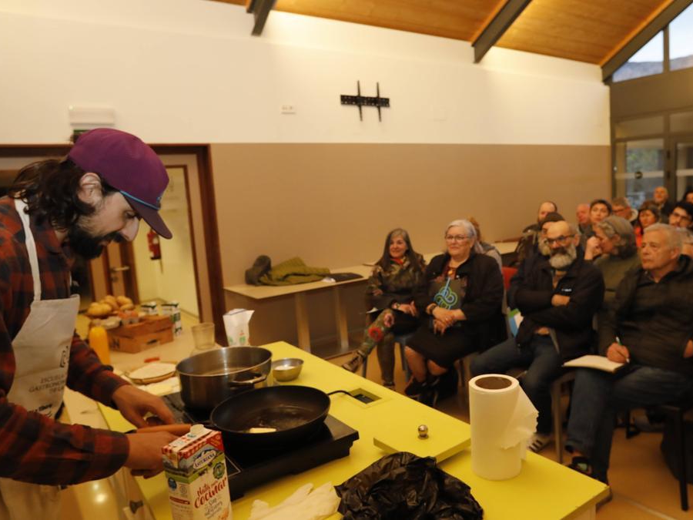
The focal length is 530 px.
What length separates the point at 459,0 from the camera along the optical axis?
210 inches

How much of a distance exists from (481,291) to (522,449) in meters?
2.13

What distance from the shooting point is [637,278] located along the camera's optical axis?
260cm

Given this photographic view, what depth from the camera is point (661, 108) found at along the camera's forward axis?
6939 millimetres

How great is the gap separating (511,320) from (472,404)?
85.9 inches

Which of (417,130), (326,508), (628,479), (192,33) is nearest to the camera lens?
(326,508)

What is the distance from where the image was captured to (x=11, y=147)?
3.92 metres

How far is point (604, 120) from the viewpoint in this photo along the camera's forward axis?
7494 mm

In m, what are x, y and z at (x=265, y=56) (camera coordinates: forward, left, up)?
(4.75, 0.71, 1.80)

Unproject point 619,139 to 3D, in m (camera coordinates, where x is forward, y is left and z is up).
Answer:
(7.50, -4.00, 1.76)

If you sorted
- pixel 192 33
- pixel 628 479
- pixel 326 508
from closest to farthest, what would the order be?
pixel 326 508
pixel 628 479
pixel 192 33

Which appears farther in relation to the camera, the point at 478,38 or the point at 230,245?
the point at 478,38

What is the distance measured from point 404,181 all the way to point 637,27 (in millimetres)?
4180

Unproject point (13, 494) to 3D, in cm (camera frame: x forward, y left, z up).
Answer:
(120, 71, -51)

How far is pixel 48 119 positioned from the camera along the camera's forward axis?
12.9ft

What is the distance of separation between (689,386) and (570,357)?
562 mm

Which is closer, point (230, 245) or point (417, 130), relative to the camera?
point (230, 245)

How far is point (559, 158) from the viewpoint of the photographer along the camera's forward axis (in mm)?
7005

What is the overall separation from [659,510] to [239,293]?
327 centimetres

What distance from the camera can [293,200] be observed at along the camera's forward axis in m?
5.02

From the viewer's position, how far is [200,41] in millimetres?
4441

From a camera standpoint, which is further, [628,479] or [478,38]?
[478,38]

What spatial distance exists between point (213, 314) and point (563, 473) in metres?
4.08
